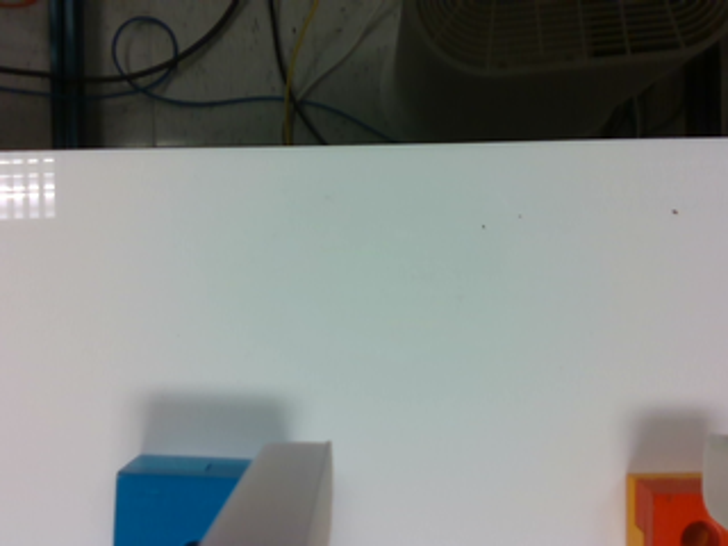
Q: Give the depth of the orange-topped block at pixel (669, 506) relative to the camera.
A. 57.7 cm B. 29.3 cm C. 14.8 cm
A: B. 29.3 cm
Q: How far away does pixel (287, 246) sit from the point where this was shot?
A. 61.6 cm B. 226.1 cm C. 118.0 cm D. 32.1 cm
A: D. 32.1 cm
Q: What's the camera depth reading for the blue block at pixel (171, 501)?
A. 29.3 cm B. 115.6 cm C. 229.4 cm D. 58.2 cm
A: A. 29.3 cm
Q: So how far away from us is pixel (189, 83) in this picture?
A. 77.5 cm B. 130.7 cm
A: B. 130.7 cm
